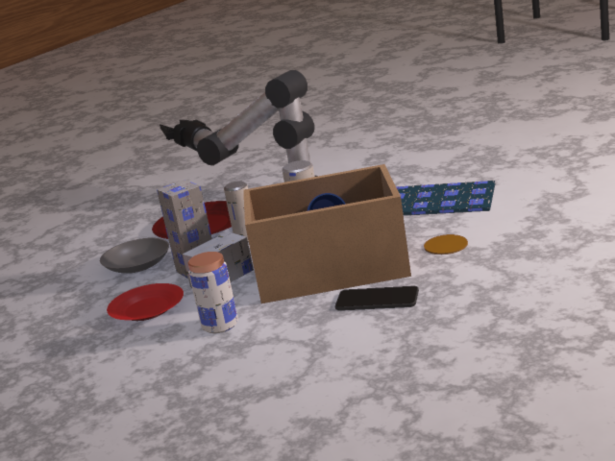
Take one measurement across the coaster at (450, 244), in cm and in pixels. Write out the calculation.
Real size ≈ 9.0 cm
Opposite edges: (424, 244), (467, 244)
Size in pixels = 467 - 424 = 43 px
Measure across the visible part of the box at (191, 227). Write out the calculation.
Real size ≈ 9.0 cm
Opposite edges: (168, 233), (208, 223)
Size in pixels = √((208 - 168)² + (233 - 223)²) = 41 px
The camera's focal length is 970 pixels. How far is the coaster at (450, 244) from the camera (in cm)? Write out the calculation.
Depth = focal length × real size / size in pixels = 970 × 9.0 / 43 = 203.0 cm
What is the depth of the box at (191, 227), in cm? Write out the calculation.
Depth = focal length × real size / size in pixels = 970 × 9.0 / 41 = 212.9 cm
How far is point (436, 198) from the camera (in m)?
2.236
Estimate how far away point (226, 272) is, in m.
1.793
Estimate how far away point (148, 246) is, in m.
2.232
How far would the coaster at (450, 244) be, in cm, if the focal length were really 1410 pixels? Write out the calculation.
Depth = focal length × real size / size in pixels = 1410 × 9.0 / 43 = 295.1 cm
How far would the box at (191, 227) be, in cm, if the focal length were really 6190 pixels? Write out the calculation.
Depth = focal length × real size / size in pixels = 6190 × 9.0 / 41 = 1358.8 cm
